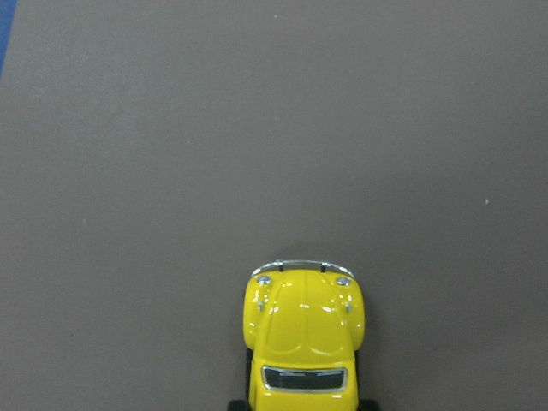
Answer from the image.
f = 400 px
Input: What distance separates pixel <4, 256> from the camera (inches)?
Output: Approx. 7.2in.
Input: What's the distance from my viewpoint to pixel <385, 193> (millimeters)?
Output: Approx. 185mm.
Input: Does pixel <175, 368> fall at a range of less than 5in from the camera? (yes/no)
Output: No.
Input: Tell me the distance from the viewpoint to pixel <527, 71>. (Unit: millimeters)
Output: Approx. 195mm.
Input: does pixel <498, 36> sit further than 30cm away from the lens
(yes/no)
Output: No.
